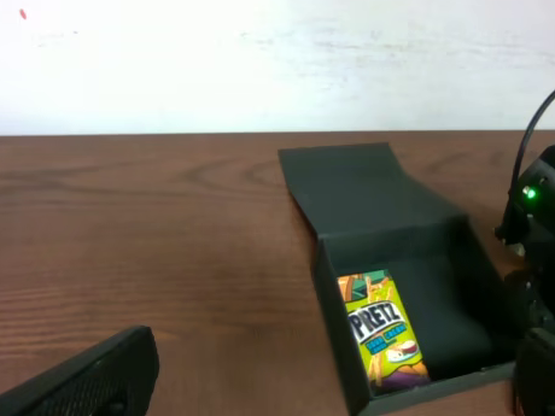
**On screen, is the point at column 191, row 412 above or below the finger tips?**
In the image, the point at column 191, row 412 is below the finger tips.

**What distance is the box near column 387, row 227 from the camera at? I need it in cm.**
Along the camera's viewing axis, the box near column 387, row 227 is 48.0 centimeters out.

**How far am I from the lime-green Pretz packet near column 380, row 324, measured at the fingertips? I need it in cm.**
The distance from the fingertips to the lime-green Pretz packet near column 380, row 324 is 38.5 centimeters.

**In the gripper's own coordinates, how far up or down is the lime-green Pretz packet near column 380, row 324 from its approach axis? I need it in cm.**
In the tool frame, the vertical correction needed to align with the lime-green Pretz packet near column 380, row 324 is 25.3 centimeters down.

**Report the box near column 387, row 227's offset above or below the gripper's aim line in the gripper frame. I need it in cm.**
The gripper's vertical error to the box near column 387, row 227, expressed in its own frame, is 15.8 centimeters down.

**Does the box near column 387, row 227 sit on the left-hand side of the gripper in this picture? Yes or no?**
no

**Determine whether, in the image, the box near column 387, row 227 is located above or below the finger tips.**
In the image, the box near column 387, row 227 is above the finger tips.

